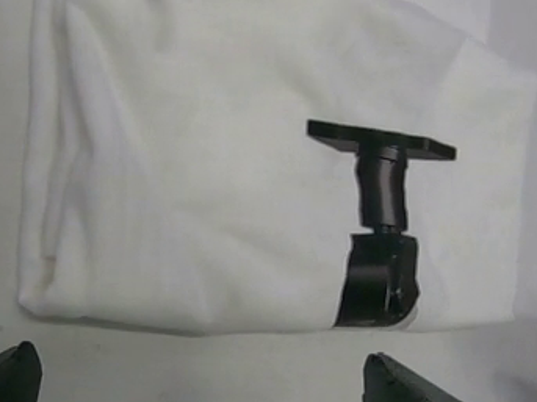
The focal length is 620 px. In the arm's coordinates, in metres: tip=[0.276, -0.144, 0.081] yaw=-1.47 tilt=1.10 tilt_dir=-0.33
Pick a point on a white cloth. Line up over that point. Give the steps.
White cloth: at (196, 33)
Spot straight below the gripper: (71, 354)
Error right in the image ~ 0.025 m
Error up in the image ~ 0.105 m
Image right, in the arm's axes = (cos(yaw), sin(yaw)) = (cos(-1.47), sin(-1.47)) = (0.101, -0.995)
Image up, in the arm's axes = (-sin(yaw), cos(yaw)) = (0.995, 0.101)
Move = error right * image right + error up * image up = 0.025 * (0.101, -0.995) + 0.105 * (0.995, 0.101) = (0.107, -0.014) m
Goal = tip + move = (0.276, -0.144) + (0.107, -0.014) = (0.383, -0.158) m
Distance to move = sqrt(0.107**2 + (-0.014)**2) = 0.108 m
Lined up already (within 0.02 m)? 0.108 >= 0.02, so no
